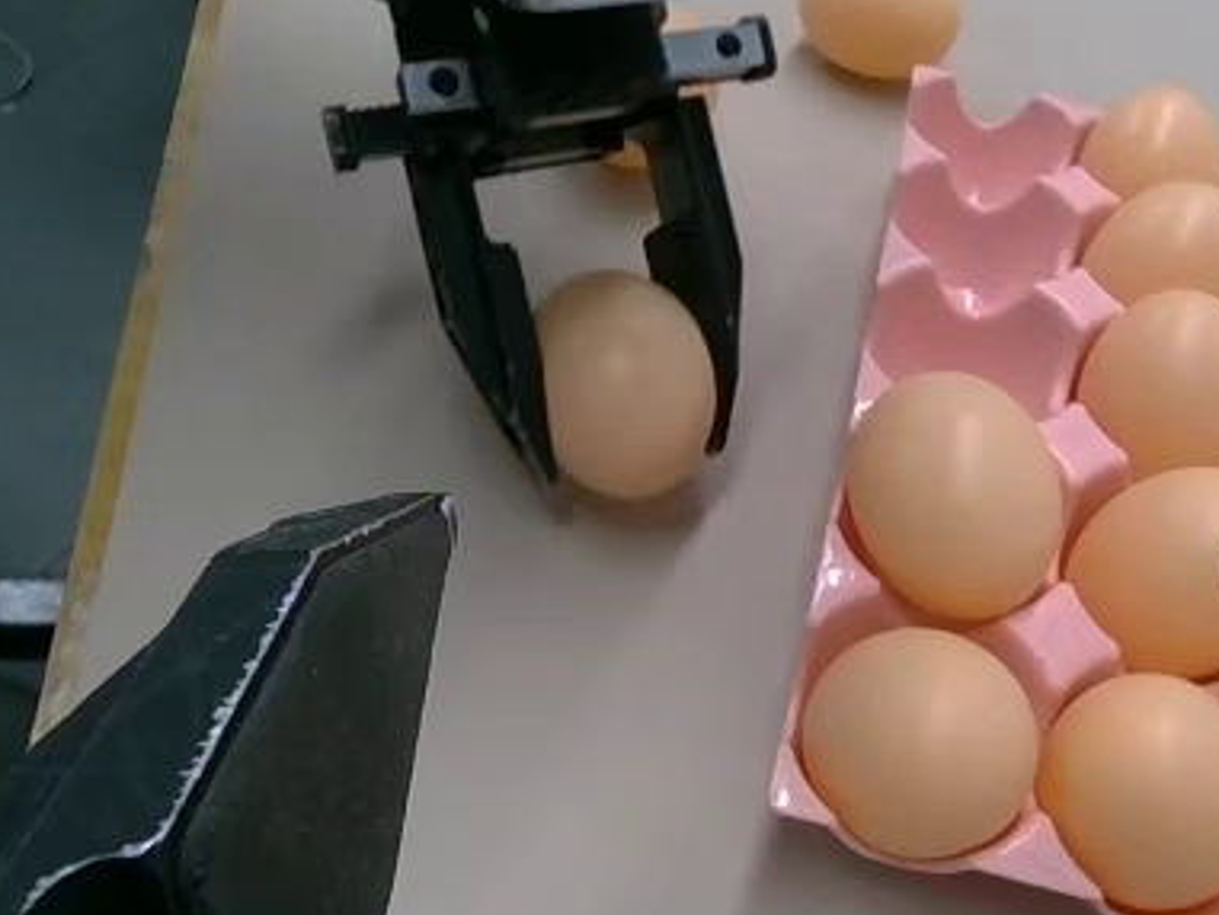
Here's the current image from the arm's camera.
<question>How wide must the gripper open to fit around the tan egg at (916, 727)?
A) 0.060 meters
B) 0.041 meters</question>
<answer>B</answer>
<question>Need depth of the tan egg at (916, 727) from the camera.
A) 0.208 meters
B) 0.144 meters
C) 0.303 meters</question>
<answer>A</answer>
